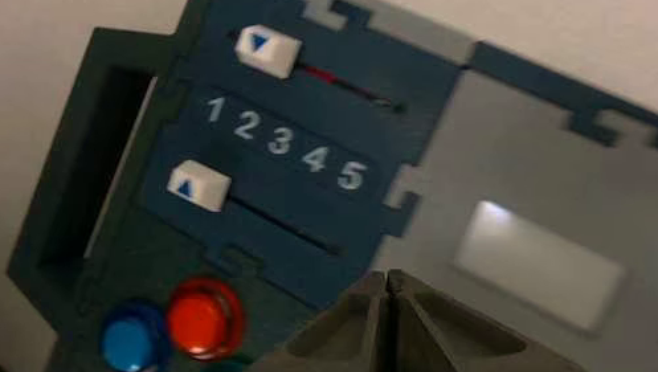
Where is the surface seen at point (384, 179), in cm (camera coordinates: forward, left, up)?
(19.7, -2.0, 0.2)

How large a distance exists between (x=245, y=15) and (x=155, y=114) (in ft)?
0.176

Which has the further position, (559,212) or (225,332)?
(225,332)

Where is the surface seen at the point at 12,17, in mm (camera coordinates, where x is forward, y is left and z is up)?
(365, 200, 107)

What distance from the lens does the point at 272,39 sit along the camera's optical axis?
194 millimetres

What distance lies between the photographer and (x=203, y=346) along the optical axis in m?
0.211

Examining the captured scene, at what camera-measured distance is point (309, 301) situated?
0.207 meters

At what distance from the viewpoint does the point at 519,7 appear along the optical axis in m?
0.265

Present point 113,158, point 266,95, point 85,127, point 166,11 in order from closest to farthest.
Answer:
point 266,95 < point 85,127 < point 113,158 < point 166,11

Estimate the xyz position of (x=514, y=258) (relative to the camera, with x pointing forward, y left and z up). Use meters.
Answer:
(0.184, -0.062, -0.024)

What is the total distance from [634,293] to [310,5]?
14.6cm

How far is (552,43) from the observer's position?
0.260 m

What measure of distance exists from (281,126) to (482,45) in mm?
76

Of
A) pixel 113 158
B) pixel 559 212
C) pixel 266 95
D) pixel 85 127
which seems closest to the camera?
pixel 559 212

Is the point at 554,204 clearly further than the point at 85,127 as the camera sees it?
No

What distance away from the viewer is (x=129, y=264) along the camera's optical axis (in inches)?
9.11

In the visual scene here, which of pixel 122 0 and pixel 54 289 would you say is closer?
pixel 54 289

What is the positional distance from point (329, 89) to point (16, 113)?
10.07 inches

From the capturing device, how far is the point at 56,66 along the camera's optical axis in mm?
353

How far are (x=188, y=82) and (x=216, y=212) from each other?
2.04 inches

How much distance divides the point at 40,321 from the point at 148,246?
0.182 meters

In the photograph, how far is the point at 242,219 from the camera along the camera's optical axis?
0.214 m

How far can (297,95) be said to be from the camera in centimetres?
20.7
